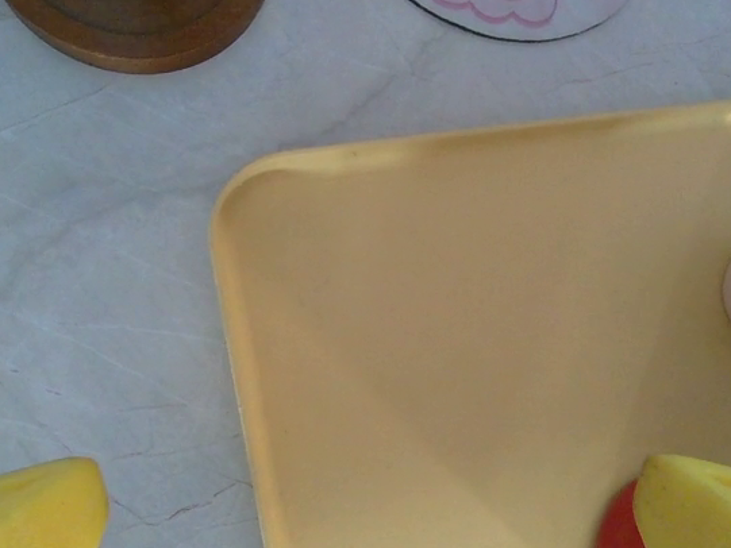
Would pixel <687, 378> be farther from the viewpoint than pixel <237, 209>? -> yes
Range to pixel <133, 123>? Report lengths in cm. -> about 21.2 cm
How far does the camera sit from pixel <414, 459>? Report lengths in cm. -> about 21.6 cm
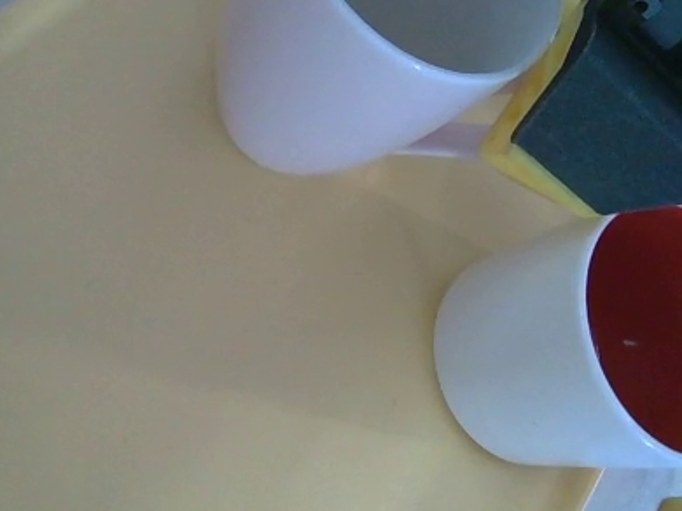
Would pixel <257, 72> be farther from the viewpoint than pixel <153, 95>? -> no
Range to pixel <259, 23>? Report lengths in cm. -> about 17.8 cm
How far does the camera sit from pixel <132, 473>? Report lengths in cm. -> about 20.4 cm
